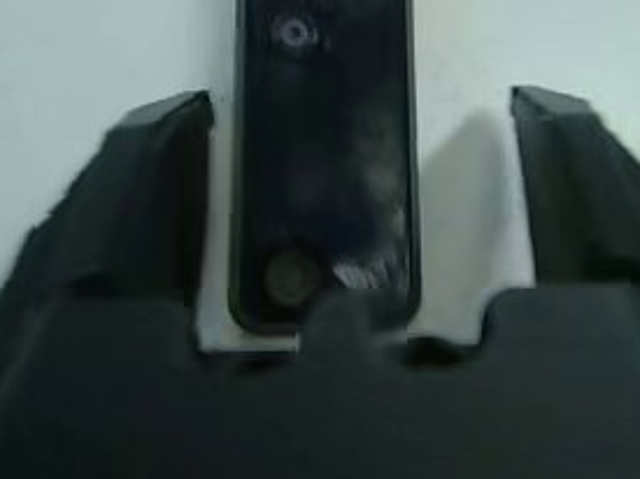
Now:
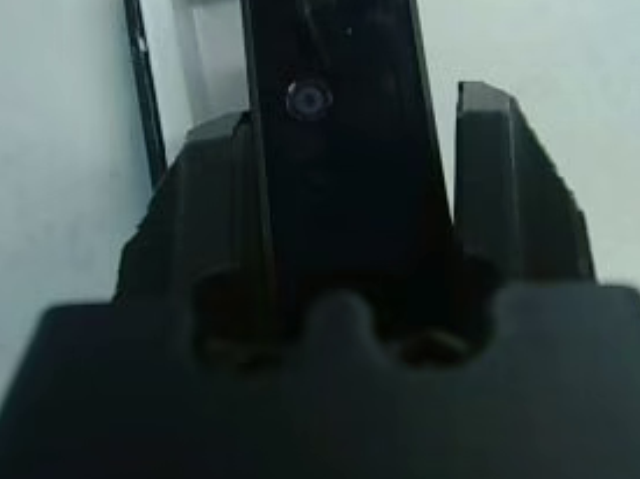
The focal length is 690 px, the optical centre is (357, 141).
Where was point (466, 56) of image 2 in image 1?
out of view
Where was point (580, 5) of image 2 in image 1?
out of view
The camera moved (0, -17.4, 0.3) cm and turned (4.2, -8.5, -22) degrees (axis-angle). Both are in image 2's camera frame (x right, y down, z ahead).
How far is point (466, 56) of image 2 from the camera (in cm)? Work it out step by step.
Match in image 1: out of view, so can't triangulate
Depth ~ 16.1 cm
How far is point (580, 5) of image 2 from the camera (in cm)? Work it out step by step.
Match in image 1: out of view, so can't triangulate
Depth ~ 16.6 cm
